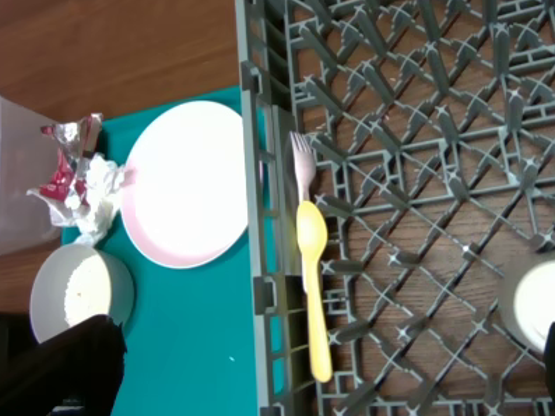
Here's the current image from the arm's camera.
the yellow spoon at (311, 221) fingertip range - 306 millimetres
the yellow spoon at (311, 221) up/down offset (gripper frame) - Down 132 millimetres
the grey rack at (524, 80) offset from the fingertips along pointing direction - 322 millimetres
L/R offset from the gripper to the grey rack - Right 165 millimetres
